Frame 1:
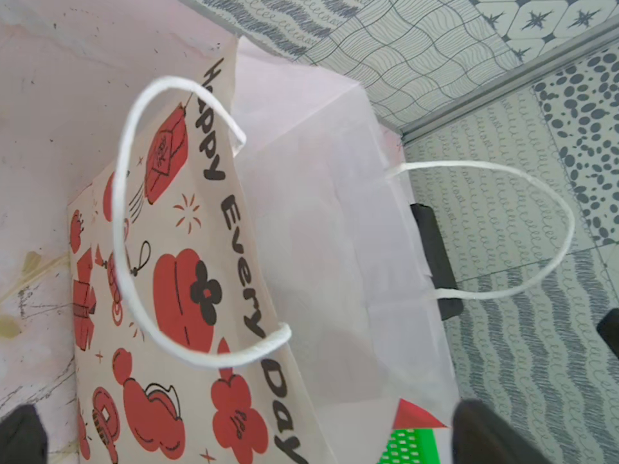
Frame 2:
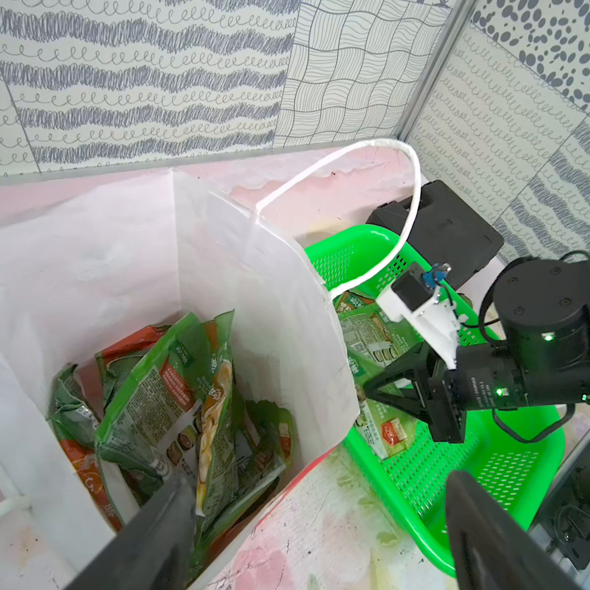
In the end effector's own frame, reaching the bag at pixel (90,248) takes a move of 6.2 inches to the left, 0.4 inches up and 6.4 inches forward.
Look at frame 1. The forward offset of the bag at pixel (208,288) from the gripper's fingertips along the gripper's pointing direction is 4.6 inches.
